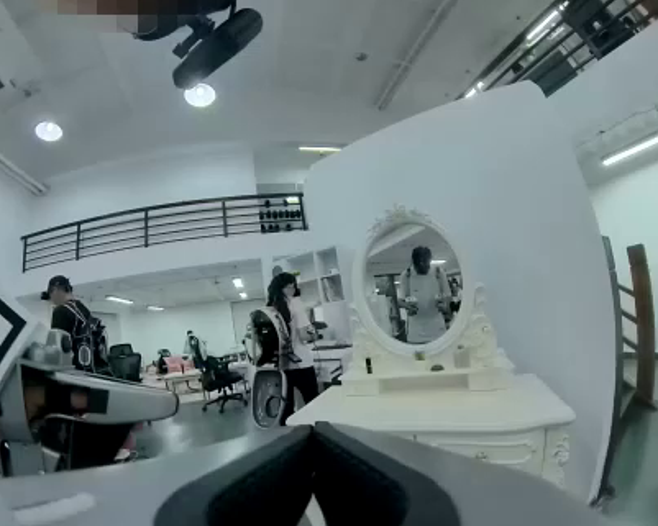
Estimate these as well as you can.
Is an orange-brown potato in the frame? no
